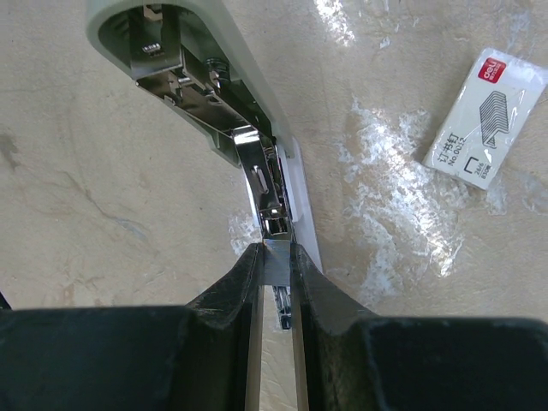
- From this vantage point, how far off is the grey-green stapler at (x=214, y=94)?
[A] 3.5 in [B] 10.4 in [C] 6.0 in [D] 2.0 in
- [A]
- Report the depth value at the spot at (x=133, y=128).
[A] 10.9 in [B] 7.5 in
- [B]
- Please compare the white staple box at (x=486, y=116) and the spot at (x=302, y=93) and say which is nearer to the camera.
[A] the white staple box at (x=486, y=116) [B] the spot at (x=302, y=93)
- [A]
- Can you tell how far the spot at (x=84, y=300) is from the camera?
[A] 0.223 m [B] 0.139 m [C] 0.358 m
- [A]
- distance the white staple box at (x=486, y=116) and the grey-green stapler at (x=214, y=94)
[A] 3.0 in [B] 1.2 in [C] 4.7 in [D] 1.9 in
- [C]
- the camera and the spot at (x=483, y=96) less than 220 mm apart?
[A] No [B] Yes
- [B]
